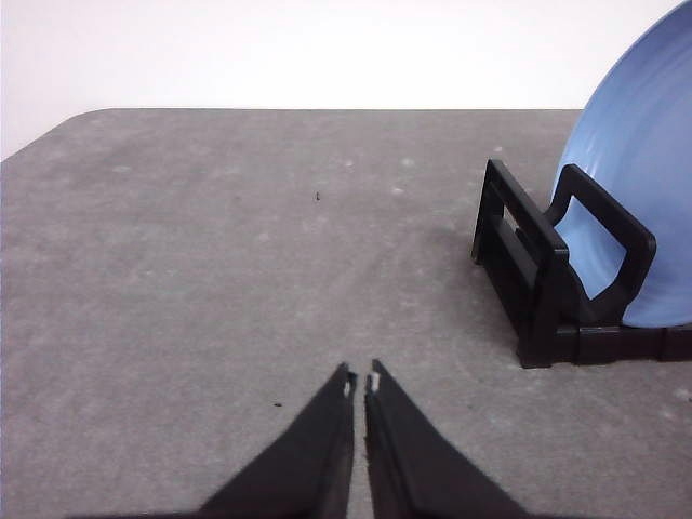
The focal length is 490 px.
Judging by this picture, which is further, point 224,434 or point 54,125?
point 54,125

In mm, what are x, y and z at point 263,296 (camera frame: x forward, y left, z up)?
(359, 71, -28)

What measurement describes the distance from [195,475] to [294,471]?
0.194m

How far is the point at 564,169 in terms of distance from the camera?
0.358 m

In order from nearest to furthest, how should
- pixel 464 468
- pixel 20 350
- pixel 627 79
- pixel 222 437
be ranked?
pixel 464 468
pixel 222 437
pixel 20 350
pixel 627 79

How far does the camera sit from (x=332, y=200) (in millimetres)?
489

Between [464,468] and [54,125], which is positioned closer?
[464,468]

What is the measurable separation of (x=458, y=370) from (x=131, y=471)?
185 millimetres

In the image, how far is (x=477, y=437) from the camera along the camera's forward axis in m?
0.259

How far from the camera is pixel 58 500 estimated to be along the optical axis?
230mm

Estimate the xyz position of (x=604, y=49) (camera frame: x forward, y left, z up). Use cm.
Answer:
(67.4, -33.4, 28.6)

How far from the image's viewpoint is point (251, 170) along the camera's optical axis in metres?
0.552

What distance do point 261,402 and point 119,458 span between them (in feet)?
0.243

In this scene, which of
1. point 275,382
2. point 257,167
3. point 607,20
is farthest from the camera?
point 607,20

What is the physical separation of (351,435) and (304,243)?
0.329 m

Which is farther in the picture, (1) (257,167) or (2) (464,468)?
(1) (257,167)

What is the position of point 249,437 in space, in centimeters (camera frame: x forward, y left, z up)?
(25.8, 5.8, -9.4)

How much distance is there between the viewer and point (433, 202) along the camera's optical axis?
484 mm

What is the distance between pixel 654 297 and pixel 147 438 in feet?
0.955

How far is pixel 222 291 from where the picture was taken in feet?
1.193

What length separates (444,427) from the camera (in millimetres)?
264

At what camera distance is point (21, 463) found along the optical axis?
24.5cm

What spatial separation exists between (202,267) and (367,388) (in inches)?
12.27
